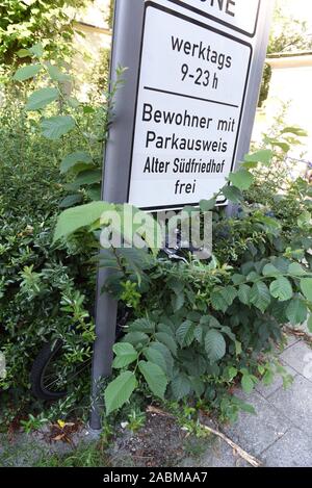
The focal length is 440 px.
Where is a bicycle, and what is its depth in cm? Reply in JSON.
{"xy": [53, 351], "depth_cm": 209.3}
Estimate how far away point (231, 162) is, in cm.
218.8
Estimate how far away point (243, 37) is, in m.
1.988
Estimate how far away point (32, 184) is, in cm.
219.3
